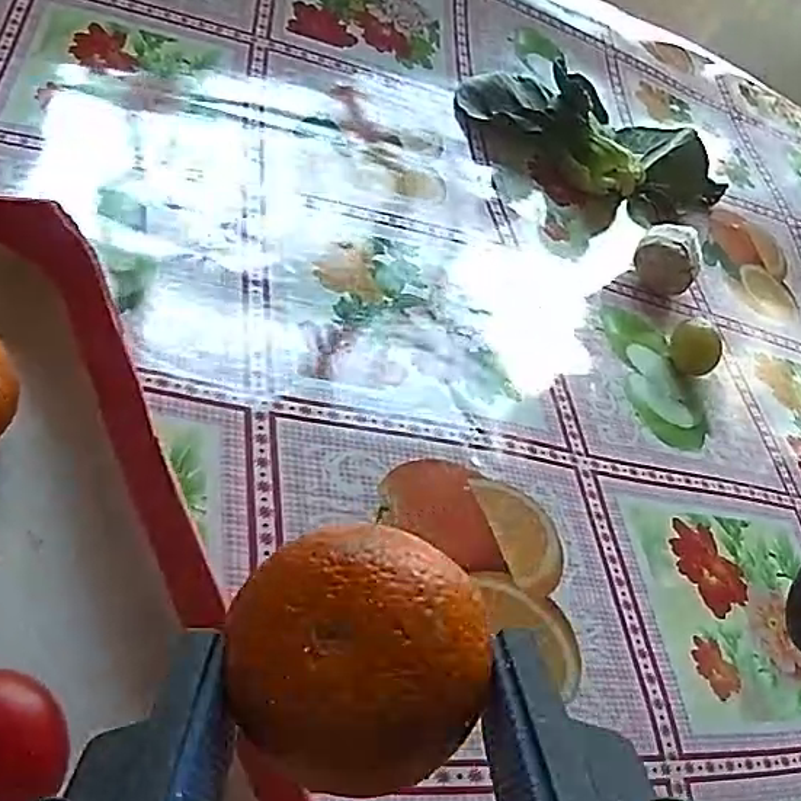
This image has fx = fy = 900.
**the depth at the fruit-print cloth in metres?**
0.421

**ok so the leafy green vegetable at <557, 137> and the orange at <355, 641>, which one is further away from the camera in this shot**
leafy green vegetable

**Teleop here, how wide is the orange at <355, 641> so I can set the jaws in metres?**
0.034

